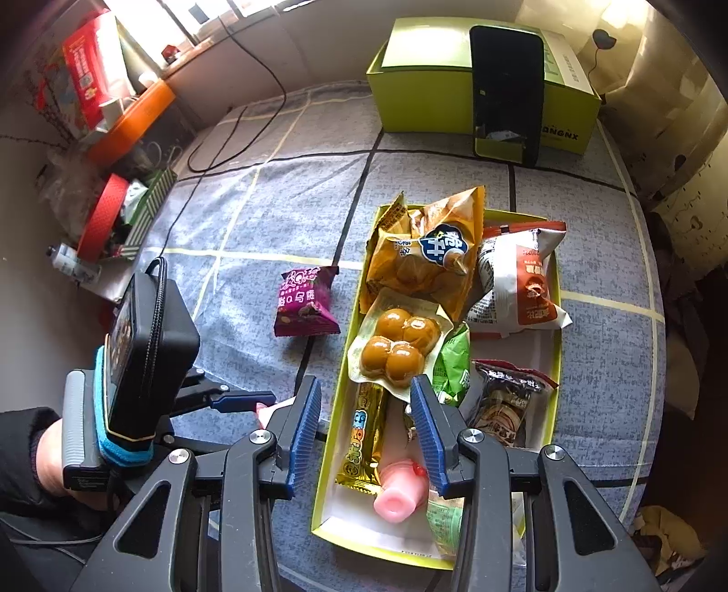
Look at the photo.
From this vantage point, how far off is the spot at x=337, y=194 (cm)? A rough figure will do.
approximately 30 centimetres
From this vantage point, how far off is the spot at x=189, y=262 (cm)? A rough figure will do.
approximately 34 centimetres
From this vantage point, how far off is the spot at x=328, y=511 (cm)? A rough figure will do.
approximately 19 centimetres
From this vantage point, how far off is the spot at x=164, y=407 (cm)? A rough figure will do.
approximately 9 centimetres
